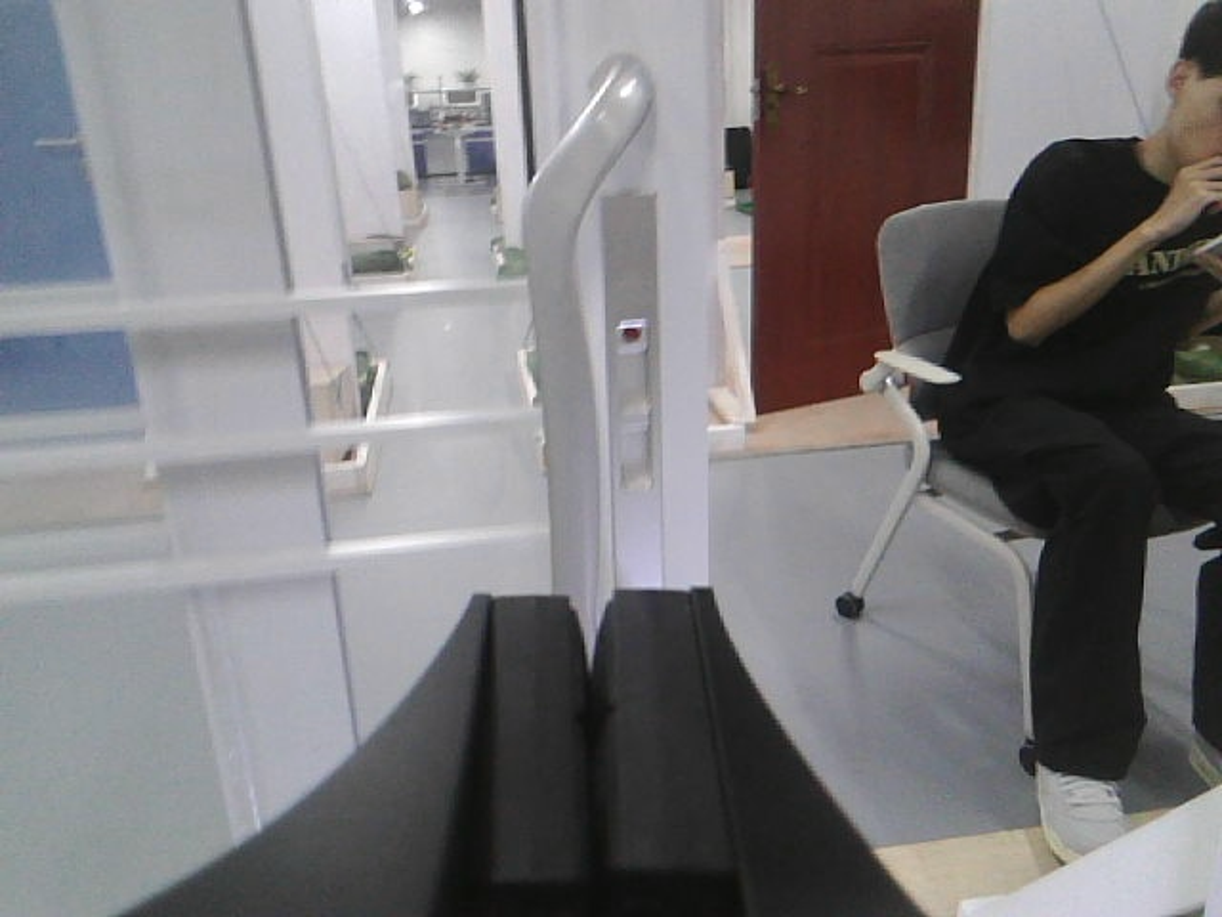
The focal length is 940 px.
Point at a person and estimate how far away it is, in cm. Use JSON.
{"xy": [1098, 363], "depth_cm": 157.4}
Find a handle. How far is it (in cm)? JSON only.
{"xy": [568, 323], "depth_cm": 40.3}
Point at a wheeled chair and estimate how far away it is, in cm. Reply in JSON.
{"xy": [917, 383], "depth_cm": 171.2}
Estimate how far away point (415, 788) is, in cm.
8.0
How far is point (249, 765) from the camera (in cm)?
54.6
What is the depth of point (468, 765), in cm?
8.3
